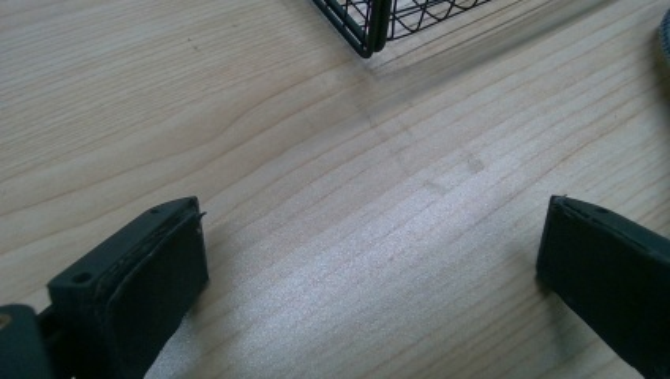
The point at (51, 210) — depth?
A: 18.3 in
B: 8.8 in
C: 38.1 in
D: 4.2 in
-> D: 4.2 in
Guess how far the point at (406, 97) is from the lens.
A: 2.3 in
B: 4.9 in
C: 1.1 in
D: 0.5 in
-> B: 4.9 in
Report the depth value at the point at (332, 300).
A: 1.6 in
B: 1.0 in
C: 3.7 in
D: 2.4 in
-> C: 3.7 in
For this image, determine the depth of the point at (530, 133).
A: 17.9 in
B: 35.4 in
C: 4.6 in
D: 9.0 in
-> C: 4.6 in
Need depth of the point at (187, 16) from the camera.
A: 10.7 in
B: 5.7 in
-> B: 5.7 in
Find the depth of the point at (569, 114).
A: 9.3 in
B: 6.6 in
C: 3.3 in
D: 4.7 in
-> D: 4.7 in
